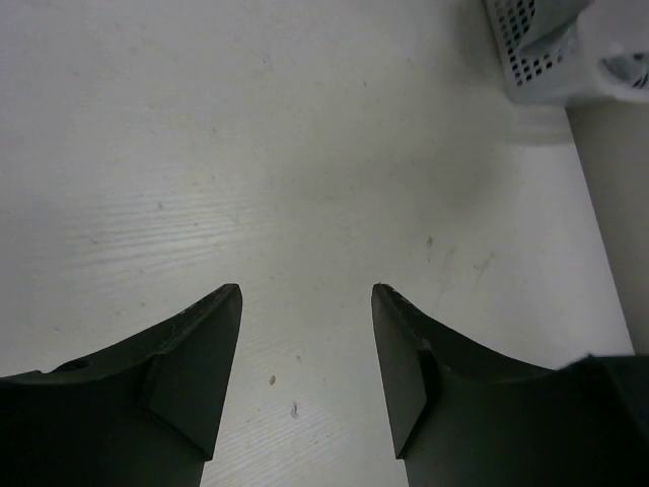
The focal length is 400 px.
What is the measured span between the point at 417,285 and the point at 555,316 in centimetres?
24.1

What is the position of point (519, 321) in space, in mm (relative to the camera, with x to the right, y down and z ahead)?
(226, 80, 438)

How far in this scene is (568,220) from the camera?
540 mm

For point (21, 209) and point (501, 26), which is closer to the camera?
point (21, 209)

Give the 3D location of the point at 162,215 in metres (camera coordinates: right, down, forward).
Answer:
(-0.096, -0.021, 0.246)

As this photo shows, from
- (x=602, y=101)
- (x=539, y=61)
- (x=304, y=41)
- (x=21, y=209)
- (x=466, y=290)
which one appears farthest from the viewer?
(x=602, y=101)

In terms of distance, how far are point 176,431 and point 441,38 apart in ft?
1.593

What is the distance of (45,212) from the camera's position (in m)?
0.213

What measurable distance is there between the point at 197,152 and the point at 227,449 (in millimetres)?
192

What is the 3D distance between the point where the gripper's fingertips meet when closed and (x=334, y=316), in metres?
0.159

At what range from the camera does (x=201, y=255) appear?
0.256 m

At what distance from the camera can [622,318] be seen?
0.584 metres

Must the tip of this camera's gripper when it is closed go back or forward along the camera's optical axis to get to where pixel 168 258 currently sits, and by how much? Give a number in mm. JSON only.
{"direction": "forward", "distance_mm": 95}

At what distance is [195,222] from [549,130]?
0.523 meters

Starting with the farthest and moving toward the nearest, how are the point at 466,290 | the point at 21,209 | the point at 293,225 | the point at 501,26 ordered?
the point at 501,26
the point at 466,290
the point at 293,225
the point at 21,209

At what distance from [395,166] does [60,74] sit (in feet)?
0.869

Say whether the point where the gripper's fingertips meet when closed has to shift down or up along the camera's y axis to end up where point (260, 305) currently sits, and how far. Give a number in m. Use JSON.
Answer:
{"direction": "down", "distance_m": 0.022}

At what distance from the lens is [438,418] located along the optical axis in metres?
0.068

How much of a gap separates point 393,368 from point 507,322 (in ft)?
1.211

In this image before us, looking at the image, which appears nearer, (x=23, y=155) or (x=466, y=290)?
(x=23, y=155)

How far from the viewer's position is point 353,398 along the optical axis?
301 mm

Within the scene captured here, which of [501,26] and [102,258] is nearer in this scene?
[102,258]

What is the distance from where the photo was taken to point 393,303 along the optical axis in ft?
0.382

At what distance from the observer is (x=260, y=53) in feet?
1.006

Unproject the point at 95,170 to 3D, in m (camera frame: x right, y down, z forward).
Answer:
(-0.130, -0.046, 0.230)

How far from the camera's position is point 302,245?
29.8cm

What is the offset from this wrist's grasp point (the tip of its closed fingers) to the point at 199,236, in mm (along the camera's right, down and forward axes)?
(-72, -25, 107)
